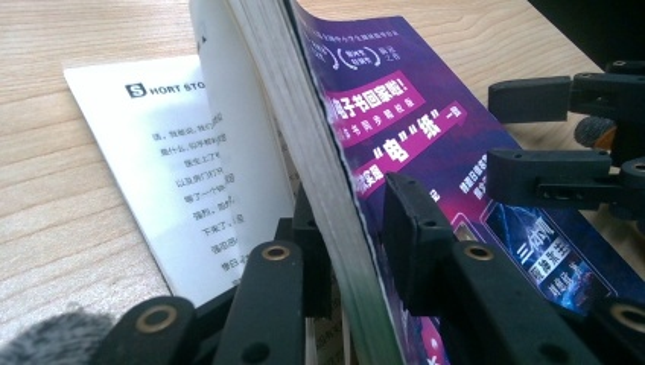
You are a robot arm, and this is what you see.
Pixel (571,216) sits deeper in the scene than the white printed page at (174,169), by 51 millimeters.
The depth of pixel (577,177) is 123 millimeters.
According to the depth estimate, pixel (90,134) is 114 millimeters from the camera.
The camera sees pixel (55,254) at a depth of 93 millimeters.
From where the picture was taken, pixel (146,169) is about 113 millimeters away.
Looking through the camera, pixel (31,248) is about 92 millimeters away.
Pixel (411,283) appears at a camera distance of 76 millimeters.
